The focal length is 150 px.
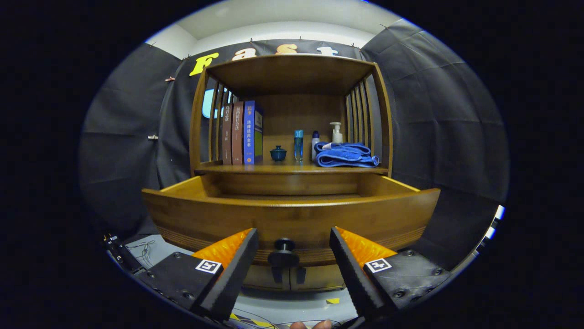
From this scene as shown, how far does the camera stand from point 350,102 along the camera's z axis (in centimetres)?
59.1

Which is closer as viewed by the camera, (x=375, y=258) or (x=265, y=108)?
(x=375, y=258)

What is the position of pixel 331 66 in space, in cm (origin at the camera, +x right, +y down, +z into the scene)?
(11.5, -37.0, 34.5)

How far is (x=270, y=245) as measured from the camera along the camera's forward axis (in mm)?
167

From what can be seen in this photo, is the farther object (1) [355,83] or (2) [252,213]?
(1) [355,83]

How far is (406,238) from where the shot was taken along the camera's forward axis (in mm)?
166

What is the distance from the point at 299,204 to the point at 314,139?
0.460 metres

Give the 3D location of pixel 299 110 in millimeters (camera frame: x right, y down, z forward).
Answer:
(21, -321, 643)

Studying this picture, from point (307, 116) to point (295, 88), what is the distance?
0.520 ft

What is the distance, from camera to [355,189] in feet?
1.586

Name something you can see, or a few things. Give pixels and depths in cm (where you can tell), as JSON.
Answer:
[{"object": "countertop", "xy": [292, 170], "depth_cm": 35.0}, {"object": "drawer knob", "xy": [284, 252]}, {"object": "small dark cup", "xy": [278, 153], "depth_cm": 58.3}, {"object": "folded blue towel", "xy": [344, 155], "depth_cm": 38.2}]

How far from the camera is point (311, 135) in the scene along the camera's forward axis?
66.2 cm

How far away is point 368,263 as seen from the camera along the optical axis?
0.066 metres

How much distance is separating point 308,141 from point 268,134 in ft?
0.616

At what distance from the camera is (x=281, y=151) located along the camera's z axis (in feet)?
1.905

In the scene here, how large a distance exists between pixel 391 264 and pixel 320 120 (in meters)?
0.679

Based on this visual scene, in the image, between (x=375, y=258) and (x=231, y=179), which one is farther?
(x=231, y=179)

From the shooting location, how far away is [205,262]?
0.064 m
